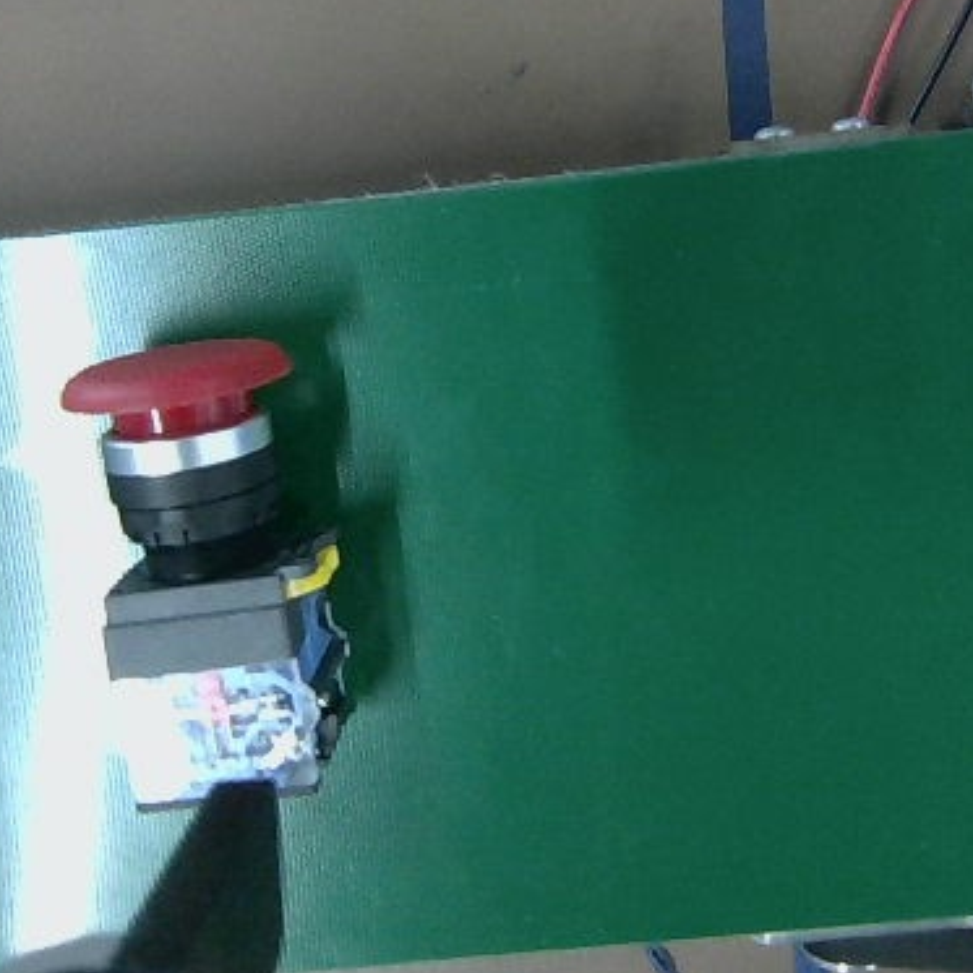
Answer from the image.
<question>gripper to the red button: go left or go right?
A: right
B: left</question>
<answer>B</answer>
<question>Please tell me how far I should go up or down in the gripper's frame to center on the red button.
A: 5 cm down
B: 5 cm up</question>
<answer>B</answer>
